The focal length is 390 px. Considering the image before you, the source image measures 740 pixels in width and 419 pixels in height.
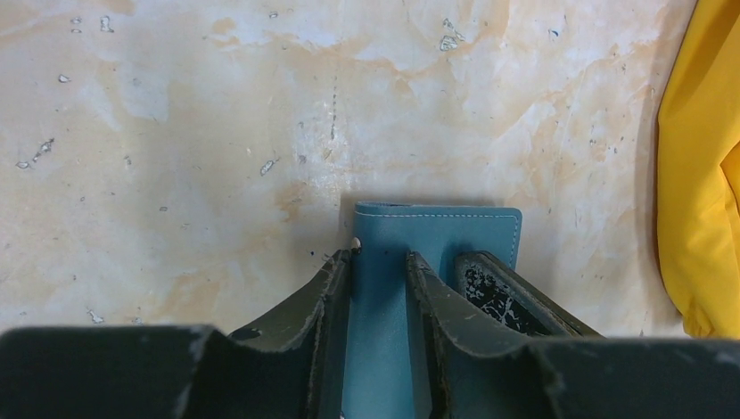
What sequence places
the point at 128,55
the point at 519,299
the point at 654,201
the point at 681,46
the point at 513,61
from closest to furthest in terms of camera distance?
the point at 128,55 → the point at 519,299 → the point at 513,61 → the point at 681,46 → the point at 654,201

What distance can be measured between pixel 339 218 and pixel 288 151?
0.106ft

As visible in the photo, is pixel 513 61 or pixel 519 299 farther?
pixel 513 61

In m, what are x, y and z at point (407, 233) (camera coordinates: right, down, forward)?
(0.015, 0.009, 0.147)

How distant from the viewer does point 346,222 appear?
0.494ft

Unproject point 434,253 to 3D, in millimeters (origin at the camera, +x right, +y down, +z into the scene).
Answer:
(26, 18, 154)

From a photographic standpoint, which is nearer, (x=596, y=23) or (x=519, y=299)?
(x=519, y=299)

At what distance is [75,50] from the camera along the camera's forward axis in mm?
106

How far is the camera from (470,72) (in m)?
0.16

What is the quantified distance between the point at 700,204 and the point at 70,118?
0.919ft

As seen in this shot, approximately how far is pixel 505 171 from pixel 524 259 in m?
0.05

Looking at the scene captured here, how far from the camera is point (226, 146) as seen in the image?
127 millimetres

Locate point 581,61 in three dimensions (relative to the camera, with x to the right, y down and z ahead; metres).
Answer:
(0.102, -0.072, 0.183)

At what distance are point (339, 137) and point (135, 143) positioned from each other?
65 millimetres

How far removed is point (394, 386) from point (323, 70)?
128 mm

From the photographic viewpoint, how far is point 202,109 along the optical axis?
122 millimetres

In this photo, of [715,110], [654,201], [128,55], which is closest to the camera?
[128,55]

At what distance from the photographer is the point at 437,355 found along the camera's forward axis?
0.260 feet

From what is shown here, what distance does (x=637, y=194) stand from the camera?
224 millimetres

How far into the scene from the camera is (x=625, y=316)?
0.25 metres

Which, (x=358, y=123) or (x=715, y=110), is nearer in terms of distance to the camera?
(x=358, y=123)

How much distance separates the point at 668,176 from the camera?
0.21 m

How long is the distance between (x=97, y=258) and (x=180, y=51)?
0.07 m
